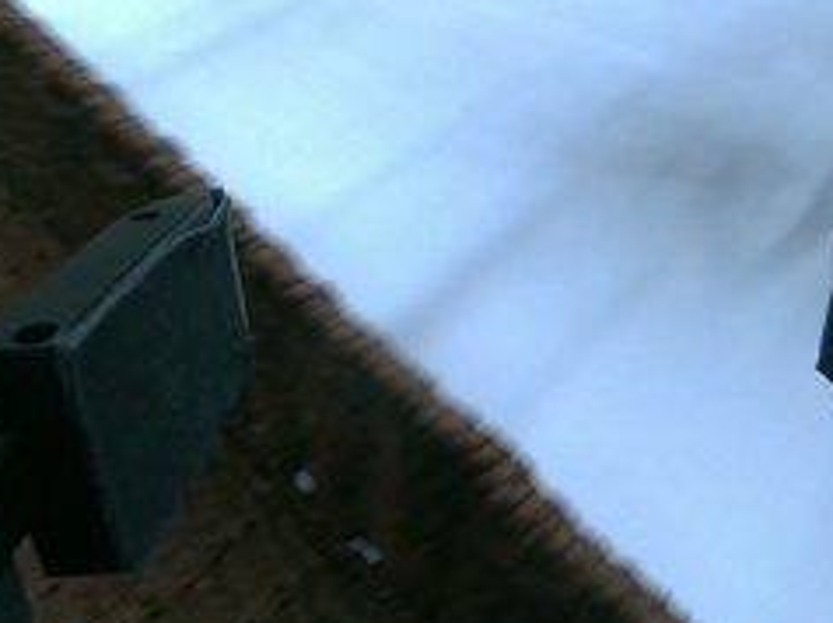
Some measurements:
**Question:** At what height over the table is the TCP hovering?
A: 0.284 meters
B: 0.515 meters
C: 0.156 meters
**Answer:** C

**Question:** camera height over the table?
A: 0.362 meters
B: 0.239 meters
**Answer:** B

